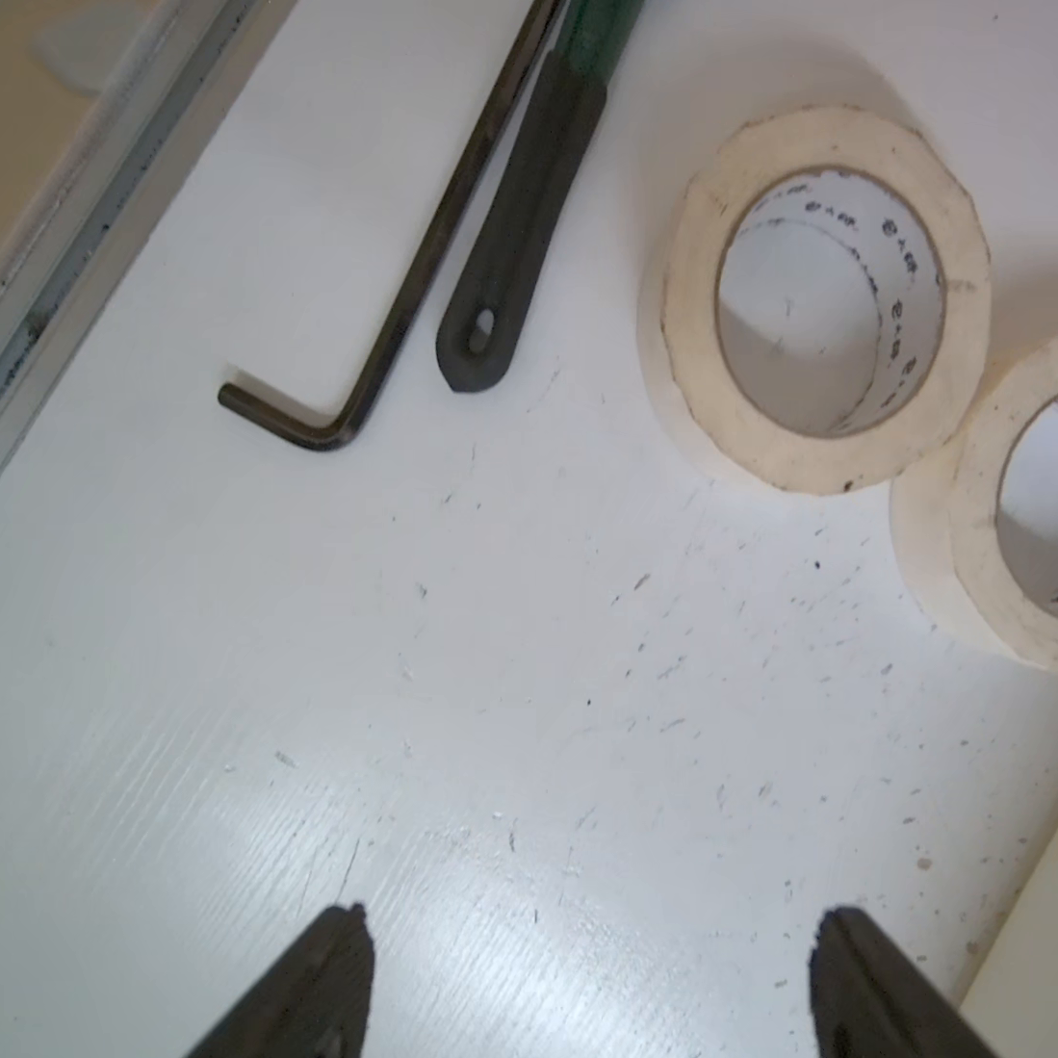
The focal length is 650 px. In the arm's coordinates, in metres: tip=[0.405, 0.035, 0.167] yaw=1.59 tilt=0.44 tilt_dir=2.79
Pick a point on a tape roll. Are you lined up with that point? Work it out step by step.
Tape roll: at (812, 315)
Going straight down, the gripper lands at: (528, 694)
Error right in the image ≈ 0.110 m
Error up in the image ≈ 0.135 m
Image right, in the arm's axes = (cos(yaw), sin(yaw)) = (cos(1.59), sin(1.59)) = (-0.019, 1.000)
Image up, in the arm's axes = (-sin(yaw), cos(yaw)) = (-1.000, -0.019)
Move = error right × image right + error up × image up = 0.110 × (-0.019, 1.000) + 0.135 × (-1.000, -0.019) = (-0.137, 0.107) m
Goal = tip + move = (0.405, 0.035) + (-0.137, 0.107) = (0.268, 0.142) m
Distance to move = √((-0.137)² + 0.107²) = 0.174 m
Lined up (within 0.02 m)? 0.174 ≥ 0.02, so no
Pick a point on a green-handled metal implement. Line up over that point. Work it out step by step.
Green-handled metal implement: at (485, 315)
Going straight down, the gripper lands at: (528, 694)
Error right in the image ≈ -0.014 m
Error up in the image ≈ 0.129 m
Image right, in the arm's axes = (cos(yaw), sin(yaw)) = (cos(1.59), sin(1.59)) = (-0.019, 1.000)
Image up, in the arm's axes = (-sin(yaw), cos(yaw)) = (-1.000, -0.019)
Move = error right × image right + error up × image up = -0.014 × (-0.019, 1.000) + 0.129 × (-1.000, -0.019) = (-0.129, -0.016) m
Goal = tip + move = (0.405, 0.035) + (-0.129, -0.016) = (0.276, 0.019) m
Distance to move = √((-0.129)² + (-0.016)²) = 0.130 m
Lined up before the move (within 0.02 m)? 0.130 ≥ 0.02, so no
